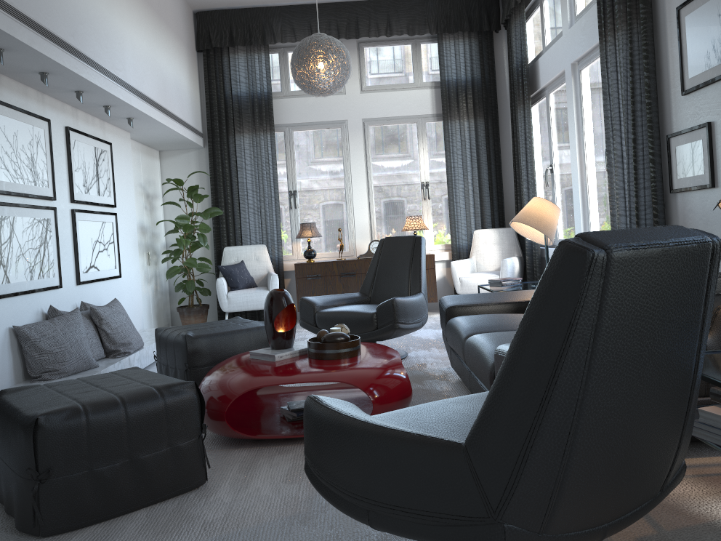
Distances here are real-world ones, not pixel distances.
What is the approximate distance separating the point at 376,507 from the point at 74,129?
400cm

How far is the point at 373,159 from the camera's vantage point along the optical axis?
6.86 m

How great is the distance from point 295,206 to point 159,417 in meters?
4.78

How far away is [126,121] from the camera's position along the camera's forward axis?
5135 mm

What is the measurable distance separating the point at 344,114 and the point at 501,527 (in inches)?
237

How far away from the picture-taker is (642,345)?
1.15 m

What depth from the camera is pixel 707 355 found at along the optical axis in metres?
1.95

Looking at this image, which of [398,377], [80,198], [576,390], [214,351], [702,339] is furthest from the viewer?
[80,198]

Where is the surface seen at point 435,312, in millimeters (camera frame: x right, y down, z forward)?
(779, 431, 6691)

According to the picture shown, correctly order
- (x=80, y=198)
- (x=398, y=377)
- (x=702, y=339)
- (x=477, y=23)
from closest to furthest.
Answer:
(x=702, y=339) < (x=398, y=377) < (x=80, y=198) < (x=477, y=23)

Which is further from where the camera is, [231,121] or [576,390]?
[231,121]

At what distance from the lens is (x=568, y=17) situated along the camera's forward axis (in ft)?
16.4

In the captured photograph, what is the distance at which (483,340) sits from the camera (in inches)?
108

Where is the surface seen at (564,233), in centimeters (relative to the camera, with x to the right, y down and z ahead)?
(181, -33, 571)

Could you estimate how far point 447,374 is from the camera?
376cm

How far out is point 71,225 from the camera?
4396 mm

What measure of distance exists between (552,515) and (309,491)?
1110mm

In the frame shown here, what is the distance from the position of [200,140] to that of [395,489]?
586cm

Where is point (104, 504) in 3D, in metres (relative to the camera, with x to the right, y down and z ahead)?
(-0.80, 0.73, 2.05)

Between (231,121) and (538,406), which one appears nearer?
(538,406)

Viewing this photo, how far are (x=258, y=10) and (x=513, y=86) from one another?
274cm

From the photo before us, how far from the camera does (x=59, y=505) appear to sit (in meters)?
1.97

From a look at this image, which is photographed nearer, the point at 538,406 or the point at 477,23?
the point at 538,406
